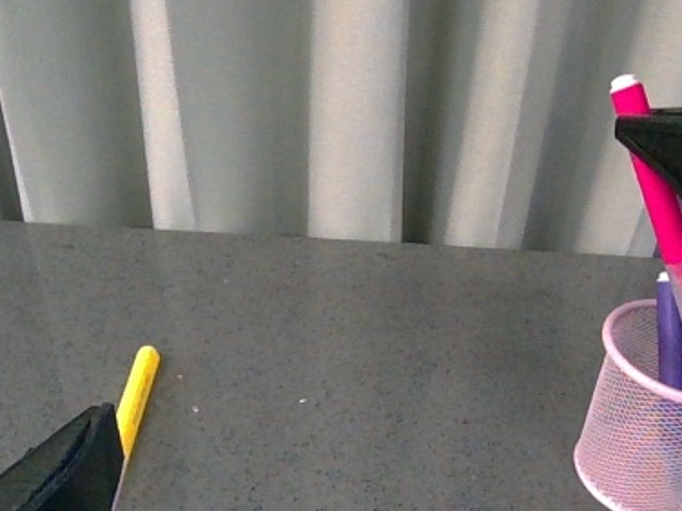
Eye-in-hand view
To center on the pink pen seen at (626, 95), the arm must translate right.
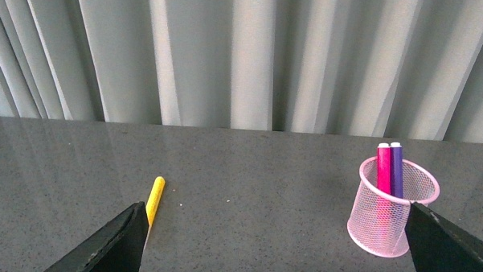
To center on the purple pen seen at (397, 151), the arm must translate right.
